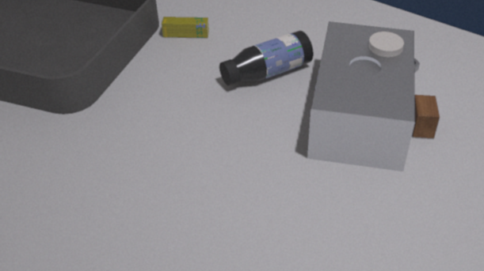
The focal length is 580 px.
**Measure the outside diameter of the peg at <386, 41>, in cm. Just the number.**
4

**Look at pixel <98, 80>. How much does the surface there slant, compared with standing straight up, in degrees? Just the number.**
0

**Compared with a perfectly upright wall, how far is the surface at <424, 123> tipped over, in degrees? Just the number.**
0

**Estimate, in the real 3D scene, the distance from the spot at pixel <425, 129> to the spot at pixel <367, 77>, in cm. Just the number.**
9

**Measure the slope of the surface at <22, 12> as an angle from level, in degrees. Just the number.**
0

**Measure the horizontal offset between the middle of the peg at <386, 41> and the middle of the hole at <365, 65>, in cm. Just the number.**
5

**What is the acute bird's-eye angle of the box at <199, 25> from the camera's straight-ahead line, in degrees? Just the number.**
86

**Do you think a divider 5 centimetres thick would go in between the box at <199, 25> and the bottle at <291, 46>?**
Yes.

